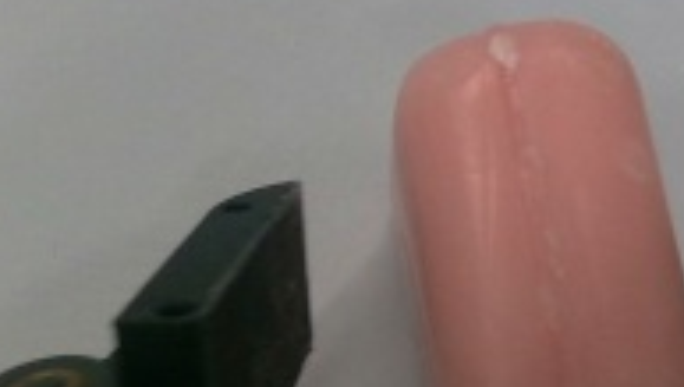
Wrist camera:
(1) What distance is there between the pink sausage seen at (575, 367) and the point at (264, 37)? Use a full sentence.
Solution: The real-world distance between the pink sausage seen at (575, 367) and the point at (264, 37) is approximately 92mm.
(2) Depth estimate for the point at (225, 303), please. Use a full sentence.
Solution: The point at (225, 303) sits 76mm from the camera.
(3) From where this photo was taken, how far away is the pink sausage seen at (575, 367)? Use a full sentence.
Solution: The estimated depth of the pink sausage seen at (575, 367) from the camera is 74mm.
(4) In this picture, how far from the camera is the point at (597, 186)? Use a full sentence.
Solution: The point at (597, 186) is at a depth of 78mm.
(5) Is it the point at (93, 94) or the point at (568, 314) that's closer to the camera? Use a full sentence.
Solution: Comparing the point at (93, 94) and the point at (568, 314), the smaller distance from the camera belongs to the point at (568, 314).
(6) Calculate the distance from the point at (675, 55) to the point at (210, 101). Use a full sentence.
Solution: Between the point at (675, 55) and the point at (210, 101), the distance is 86mm.
(7) distance from the point at (225, 303) to the point at (597, 186)? Use a full sentence.
Solution: The Euclidean distance from the point at (225, 303) to the point at (597, 186) measures 40mm.
(8) What's the 3D distance the point at (568, 314) to the point at (93, 94)? Use a full sentence.
Solution: In the real scene, the point at (568, 314) and the point at (93, 94) are separated by 99mm, point to point.
